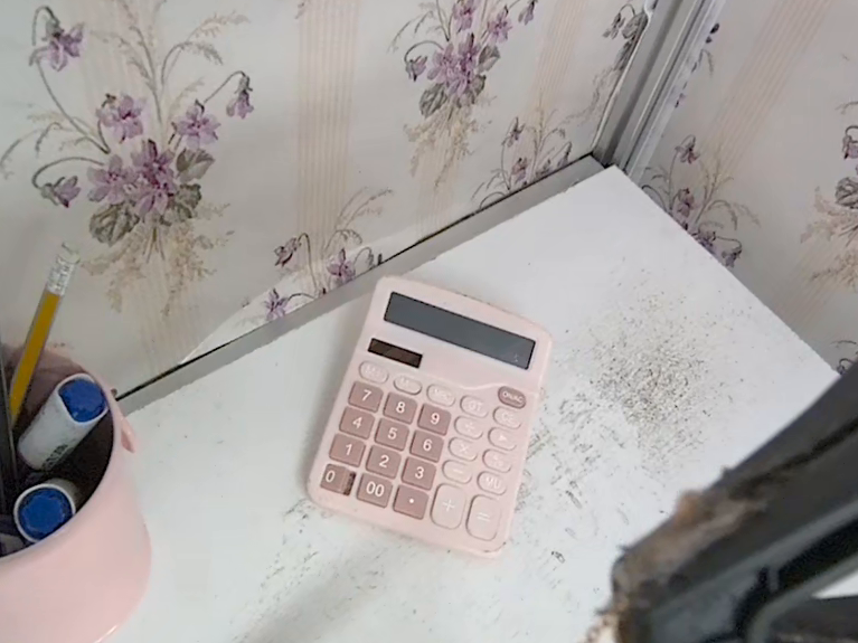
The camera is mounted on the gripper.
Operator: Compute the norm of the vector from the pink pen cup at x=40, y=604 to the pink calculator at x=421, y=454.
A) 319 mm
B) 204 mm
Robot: B)
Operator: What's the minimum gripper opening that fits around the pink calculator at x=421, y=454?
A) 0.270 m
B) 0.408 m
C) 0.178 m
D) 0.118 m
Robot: D)
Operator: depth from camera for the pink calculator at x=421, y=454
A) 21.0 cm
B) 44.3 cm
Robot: B)
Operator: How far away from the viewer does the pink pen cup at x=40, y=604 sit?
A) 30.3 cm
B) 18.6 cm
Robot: A)
